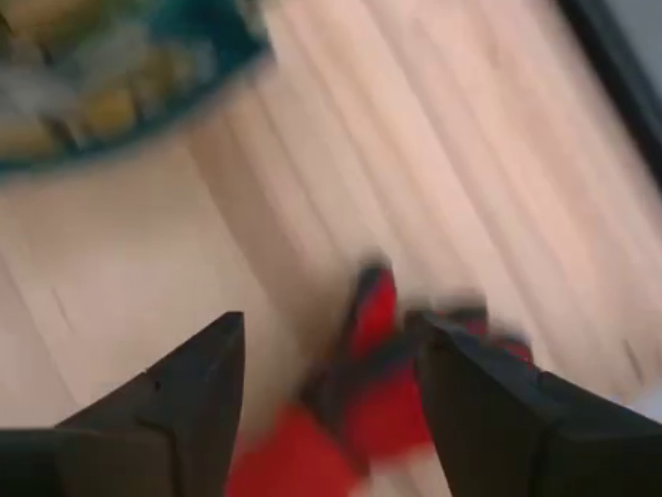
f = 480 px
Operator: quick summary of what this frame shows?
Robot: A blurry wrist-cam view of a light wood-look surface with a red and black glove-like item near the dark gripper fingers, a teal item with yellowish patches at the top left, and a dark edge at the top right.
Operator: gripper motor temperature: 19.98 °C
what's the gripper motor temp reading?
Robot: The gripper motor temperature reads 19.98 °C.
Operator: Give the 3D distance separating the red gloves located at [373, 386] and pixel [581, 352].
Robot: About 16.6 cm.
Operator: how far behind pixel [212, 419], depth-wise, is the red gloves located at [373, 386]?
Robot: About 15.1 cm.
Operator: Give the depth of pixel [243, 444] relative to the camera.
Robot: About 24.8 cm.
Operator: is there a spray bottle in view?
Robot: No, no spray bottle.
Operator: Estimate how far from the lens pixel [650, 317] is.
Robot: About 33.1 cm.
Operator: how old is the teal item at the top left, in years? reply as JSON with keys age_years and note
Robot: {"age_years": null, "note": "can't tell age from a photo"}
